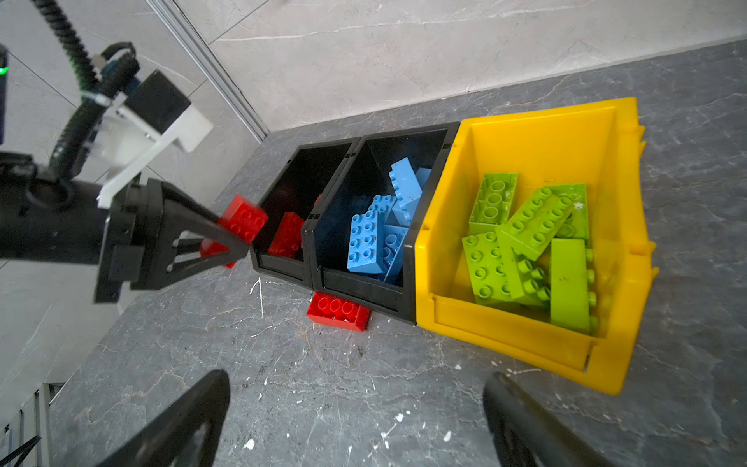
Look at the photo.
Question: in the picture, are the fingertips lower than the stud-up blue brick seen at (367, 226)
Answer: yes

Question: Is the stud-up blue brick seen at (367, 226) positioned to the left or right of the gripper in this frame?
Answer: right

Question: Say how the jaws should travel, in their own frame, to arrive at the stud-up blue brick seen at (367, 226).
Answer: right by 1.2 cm; down by 3.0 cm; forward by 18.6 cm

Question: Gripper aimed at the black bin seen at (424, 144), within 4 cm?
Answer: no

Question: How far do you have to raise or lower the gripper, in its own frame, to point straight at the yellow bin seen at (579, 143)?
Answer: up by 5.2 cm

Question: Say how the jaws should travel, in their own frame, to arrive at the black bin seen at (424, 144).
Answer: right by 7.4 cm; up by 4.0 cm; forward by 22.7 cm

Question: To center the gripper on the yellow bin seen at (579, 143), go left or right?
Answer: right

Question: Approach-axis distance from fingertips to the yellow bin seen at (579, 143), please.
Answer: 16.3 cm

